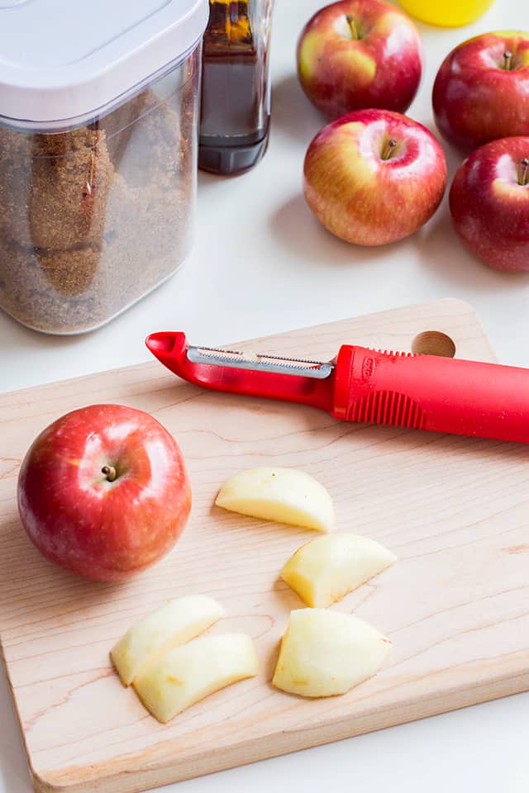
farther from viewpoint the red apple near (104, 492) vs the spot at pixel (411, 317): The spot at pixel (411, 317).
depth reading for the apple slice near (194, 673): 60.5 cm.
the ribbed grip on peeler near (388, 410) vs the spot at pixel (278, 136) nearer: The ribbed grip on peeler near (388, 410).
